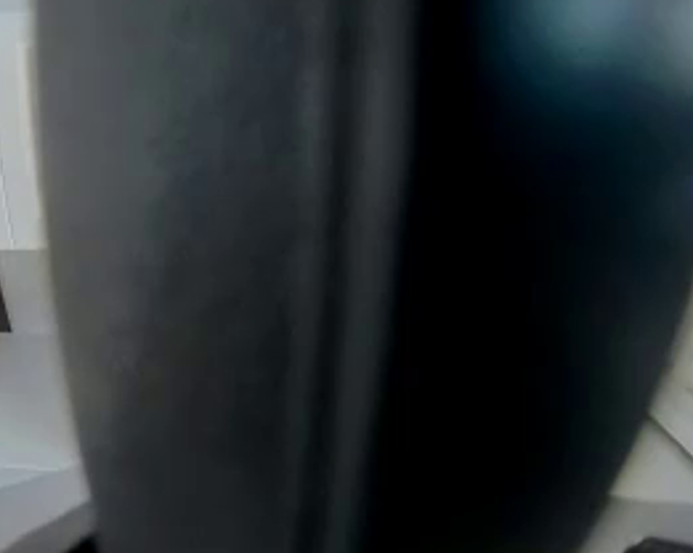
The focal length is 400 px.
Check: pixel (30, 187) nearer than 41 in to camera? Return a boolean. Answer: True
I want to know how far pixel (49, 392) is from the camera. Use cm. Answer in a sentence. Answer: Measured from the camera, pixel (49, 392) is 98.3 cm away.
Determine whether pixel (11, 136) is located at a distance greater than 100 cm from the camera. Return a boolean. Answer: False
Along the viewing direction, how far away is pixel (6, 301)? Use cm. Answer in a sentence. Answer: The camera sees pixel (6, 301) at a depth of 107.2 cm.
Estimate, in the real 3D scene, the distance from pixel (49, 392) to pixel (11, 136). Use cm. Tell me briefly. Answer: Straight-line distance, pixel (49, 392) to pixel (11, 136): 88.4 cm.
